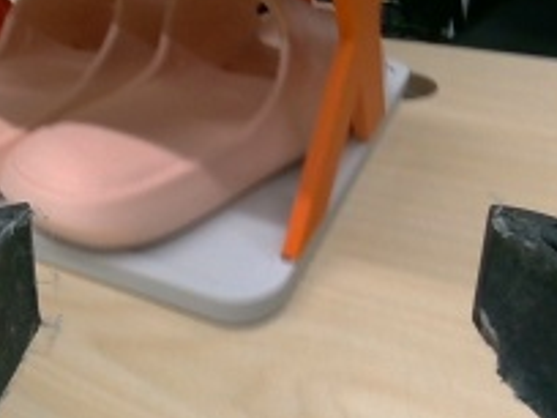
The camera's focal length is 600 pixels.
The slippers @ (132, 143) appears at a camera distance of 24.8 centimeters.
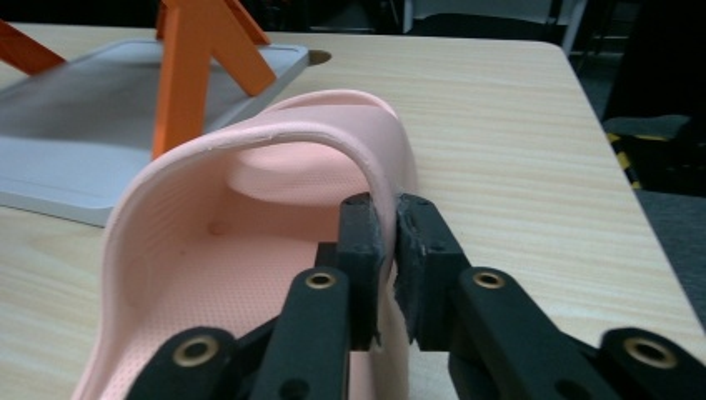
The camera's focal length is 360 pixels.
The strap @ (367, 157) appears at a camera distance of 8.5 centimeters.
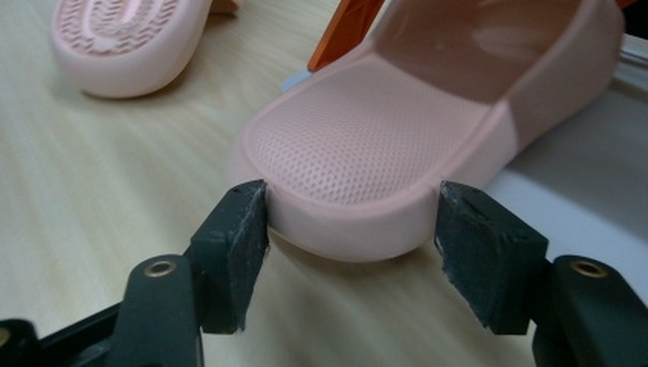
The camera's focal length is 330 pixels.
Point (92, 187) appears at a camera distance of 15.5 centimeters.
